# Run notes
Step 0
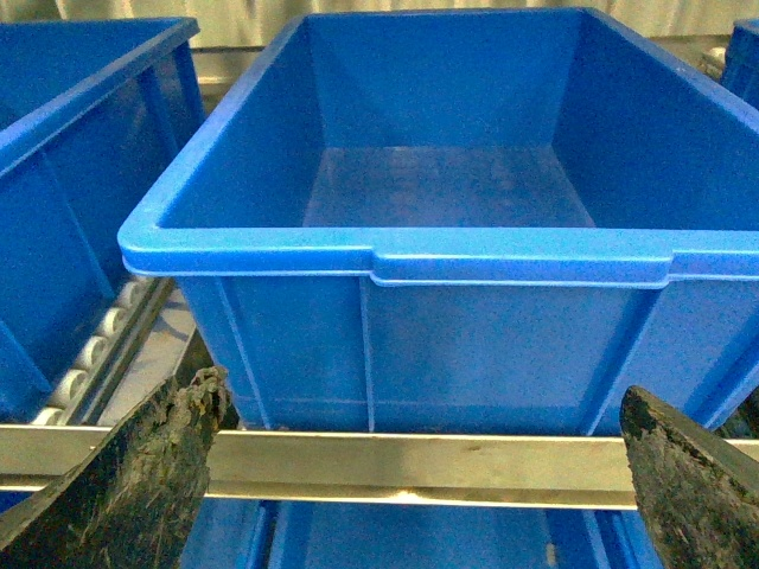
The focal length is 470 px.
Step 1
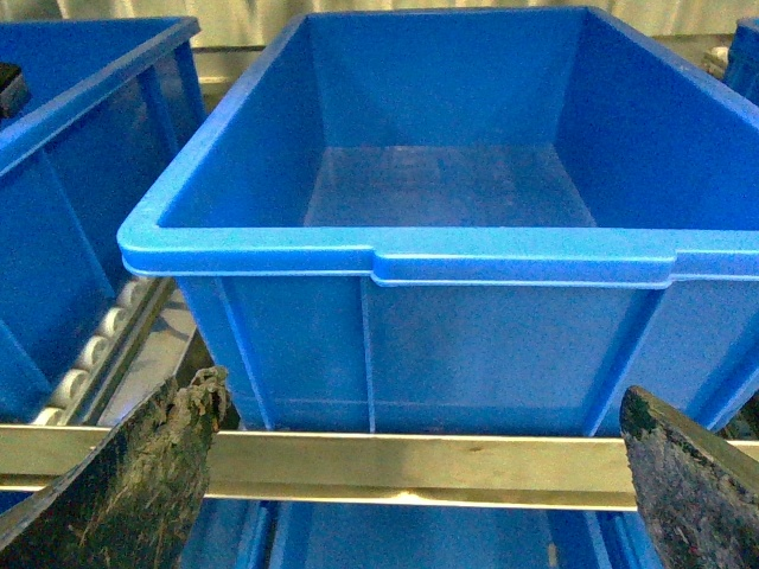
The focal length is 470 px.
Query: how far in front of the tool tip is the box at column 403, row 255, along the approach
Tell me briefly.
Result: The box at column 403, row 255 is 9 cm ahead.
